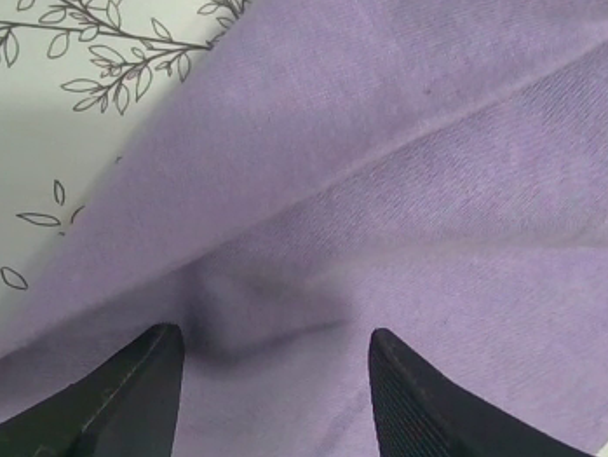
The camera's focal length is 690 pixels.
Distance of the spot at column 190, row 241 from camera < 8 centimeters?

no

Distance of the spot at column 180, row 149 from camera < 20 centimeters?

yes

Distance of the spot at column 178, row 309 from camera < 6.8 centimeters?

no

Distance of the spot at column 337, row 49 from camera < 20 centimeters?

yes

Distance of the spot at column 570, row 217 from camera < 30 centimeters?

yes

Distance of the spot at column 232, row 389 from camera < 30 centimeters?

yes

